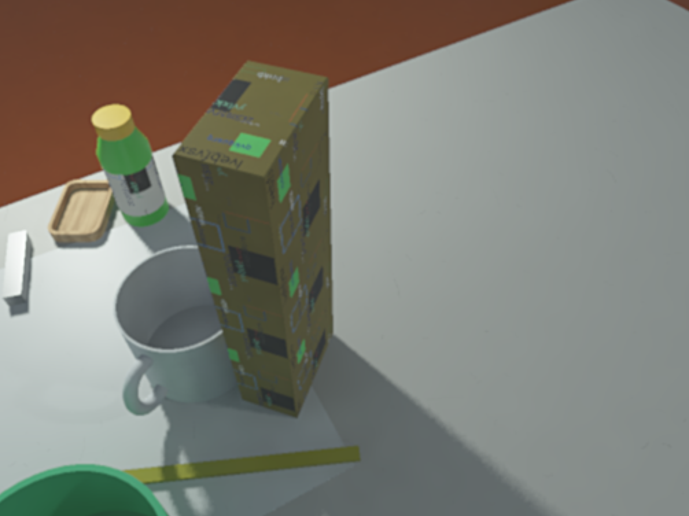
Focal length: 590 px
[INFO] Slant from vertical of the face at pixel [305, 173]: 0°
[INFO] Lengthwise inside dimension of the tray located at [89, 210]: 0.06 m
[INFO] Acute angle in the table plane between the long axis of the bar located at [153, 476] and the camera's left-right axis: 6°
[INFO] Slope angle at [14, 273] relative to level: 1°
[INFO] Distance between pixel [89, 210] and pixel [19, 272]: 0.09 m
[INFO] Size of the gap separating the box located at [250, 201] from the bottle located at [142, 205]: 0.16 m
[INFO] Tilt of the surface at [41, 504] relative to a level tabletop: 89°
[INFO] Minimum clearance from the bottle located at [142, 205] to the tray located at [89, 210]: 0.01 m
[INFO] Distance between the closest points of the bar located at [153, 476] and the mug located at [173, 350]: 0.03 m
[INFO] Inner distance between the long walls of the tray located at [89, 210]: 0.04 m
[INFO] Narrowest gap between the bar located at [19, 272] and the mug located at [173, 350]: 0.12 m
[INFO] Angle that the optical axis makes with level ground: 51°
